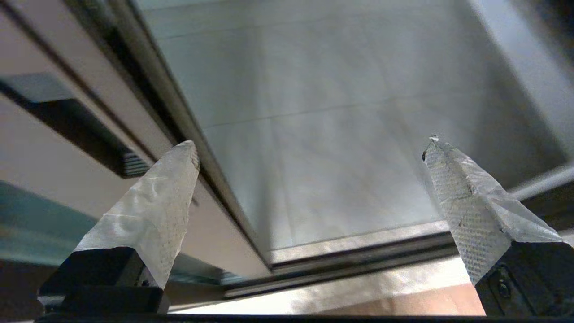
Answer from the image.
Q1. What depth would a depth sensor at the camera report for the spot at 212,134? Measure in feet. No need to be exact.
A1. 4

Q2. depth of the spot at 271,205
Measure in feet. No need to be exact.
A2. 4

Q3. Is distance camera to the spot at 367,126 smaller than 3 ft? Write 1 for yes and 0 for no.
A3. 0

Q4. What's the depth of the spot at 259,56 in this frame? Measure in feet. No need to be exact.
A4. 5

Q5. Camera-to-spot at 250,68 range? Measure in feet. No need to be exact.
A5. 5

